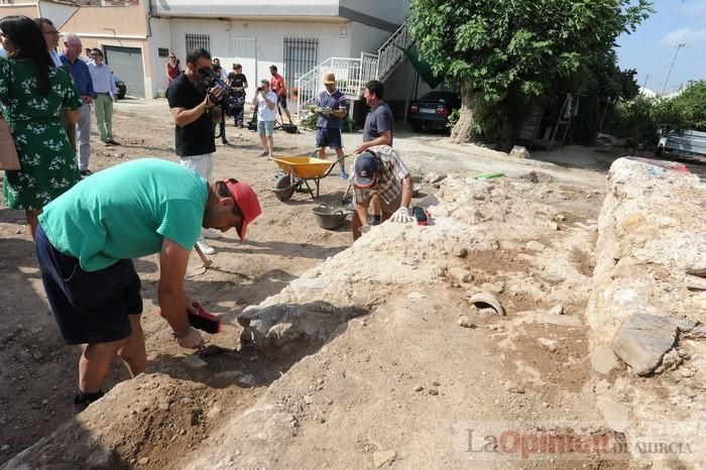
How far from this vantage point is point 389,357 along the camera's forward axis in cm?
248

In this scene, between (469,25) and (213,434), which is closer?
(213,434)

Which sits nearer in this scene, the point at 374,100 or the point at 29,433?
the point at 29,433

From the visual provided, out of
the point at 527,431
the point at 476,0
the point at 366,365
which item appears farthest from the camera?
the point at 476,0

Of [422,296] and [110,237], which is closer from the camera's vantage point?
[110,237]

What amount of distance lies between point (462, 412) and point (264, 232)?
12.6 feet

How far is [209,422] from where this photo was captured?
2207 mm

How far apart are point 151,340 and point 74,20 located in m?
21.6

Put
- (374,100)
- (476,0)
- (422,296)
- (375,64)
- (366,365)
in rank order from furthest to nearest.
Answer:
1. (375,64)
2. (476,0)
3. (374,100)
4. (422,296)
5. (366,365)

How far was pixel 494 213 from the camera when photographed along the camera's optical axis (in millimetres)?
4727

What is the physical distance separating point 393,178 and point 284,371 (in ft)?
8.63

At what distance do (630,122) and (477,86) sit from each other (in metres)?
8.22

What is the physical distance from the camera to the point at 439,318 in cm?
286

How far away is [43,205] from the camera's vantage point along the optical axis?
3.46 m

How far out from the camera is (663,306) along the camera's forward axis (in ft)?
8.09

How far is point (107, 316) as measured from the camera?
227 centimetres

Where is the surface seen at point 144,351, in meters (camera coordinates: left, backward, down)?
(1.29, -2.79, 0.72)

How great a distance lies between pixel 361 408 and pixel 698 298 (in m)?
1.96

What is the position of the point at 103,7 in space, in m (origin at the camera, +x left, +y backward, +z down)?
(10.10, -18.16, -9.20)

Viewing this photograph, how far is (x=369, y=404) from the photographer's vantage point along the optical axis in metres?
2.17

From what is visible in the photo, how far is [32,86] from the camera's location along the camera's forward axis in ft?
10.7

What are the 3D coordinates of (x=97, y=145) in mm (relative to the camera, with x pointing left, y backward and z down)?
(5025, -8820, -1754)

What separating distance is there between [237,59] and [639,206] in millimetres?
15942
